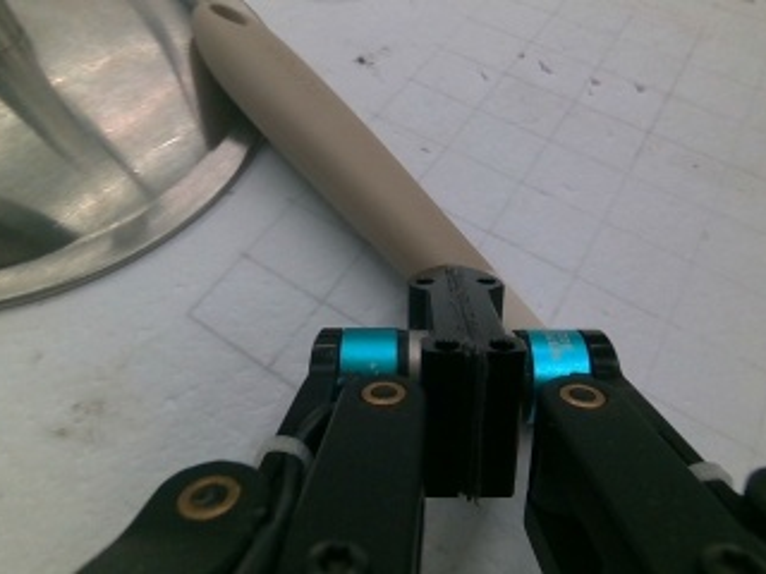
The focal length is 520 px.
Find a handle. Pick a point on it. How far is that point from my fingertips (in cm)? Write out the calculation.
Where the fingertips would meet: at (444, 321), depth ≈ 11.4 cm
Handle: at (348, 154), depth ≈ 11.7 cm
Ahead = object depth − fingertip depth = 11.7 − 11.4 = 0.3 cm
Right of the fingertips ≈ -2.1 cm
Down from the fingertips ≈ -3.8 cm
Distance = √(ahead² + right² + down²) = √(0.3² + (-2.1)² + (-3.8)²) = 4.4 cm
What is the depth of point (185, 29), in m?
0.166
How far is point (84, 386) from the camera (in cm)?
11.1
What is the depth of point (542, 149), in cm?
15.0
